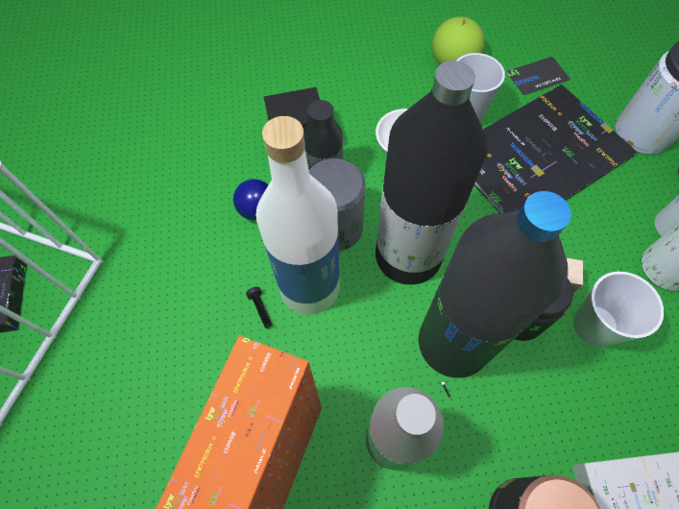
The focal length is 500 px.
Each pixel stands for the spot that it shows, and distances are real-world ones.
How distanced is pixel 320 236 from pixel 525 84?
513mm

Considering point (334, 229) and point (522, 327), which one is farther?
point (334, 229)

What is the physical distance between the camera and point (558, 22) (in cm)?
83.9

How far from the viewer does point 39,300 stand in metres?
0.64

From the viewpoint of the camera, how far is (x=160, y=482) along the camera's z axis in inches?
21.40

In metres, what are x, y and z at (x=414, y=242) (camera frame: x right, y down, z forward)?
(0.080, -0.013, 0.532)

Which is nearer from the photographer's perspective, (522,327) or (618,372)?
(522,327)

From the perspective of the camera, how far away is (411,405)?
383mm

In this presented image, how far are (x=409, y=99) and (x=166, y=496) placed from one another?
0.63 metres

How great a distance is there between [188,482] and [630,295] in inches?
20.03

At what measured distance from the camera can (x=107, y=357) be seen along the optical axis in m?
0.60

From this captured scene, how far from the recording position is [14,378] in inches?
23.38

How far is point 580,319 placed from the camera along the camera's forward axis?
58.4cm

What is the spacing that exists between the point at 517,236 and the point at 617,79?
603 millimetres

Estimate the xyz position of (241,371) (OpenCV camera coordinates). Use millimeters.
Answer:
(-72, 85, 369)

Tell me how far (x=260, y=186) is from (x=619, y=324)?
473 millimetres

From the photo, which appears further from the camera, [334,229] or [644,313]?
[644,313]

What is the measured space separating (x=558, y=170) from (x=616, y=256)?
5.54 inches

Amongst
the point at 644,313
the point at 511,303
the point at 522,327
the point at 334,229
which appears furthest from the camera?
the point at 644,313

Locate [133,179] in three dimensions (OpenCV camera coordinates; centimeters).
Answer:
(-29.0, -10.6, 71.2)

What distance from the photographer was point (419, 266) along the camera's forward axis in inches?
23.08

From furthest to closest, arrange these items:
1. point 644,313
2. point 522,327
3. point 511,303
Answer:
point 644,313 → point 522,327 → point 511,303

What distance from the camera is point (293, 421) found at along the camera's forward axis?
1.297ft
